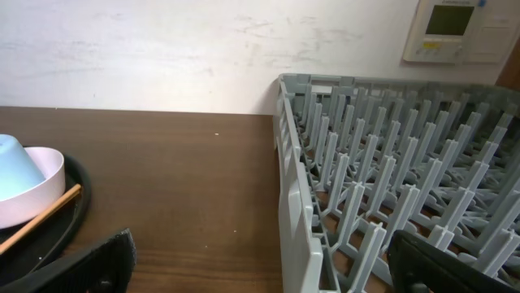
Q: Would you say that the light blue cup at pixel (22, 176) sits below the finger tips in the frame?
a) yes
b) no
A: b) no
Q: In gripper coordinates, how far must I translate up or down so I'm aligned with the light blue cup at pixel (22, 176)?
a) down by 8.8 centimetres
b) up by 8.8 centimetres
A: a) down by 8.8 centimetres
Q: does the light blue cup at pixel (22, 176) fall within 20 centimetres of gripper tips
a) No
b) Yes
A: a) No
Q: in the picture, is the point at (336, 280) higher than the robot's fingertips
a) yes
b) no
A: b) no
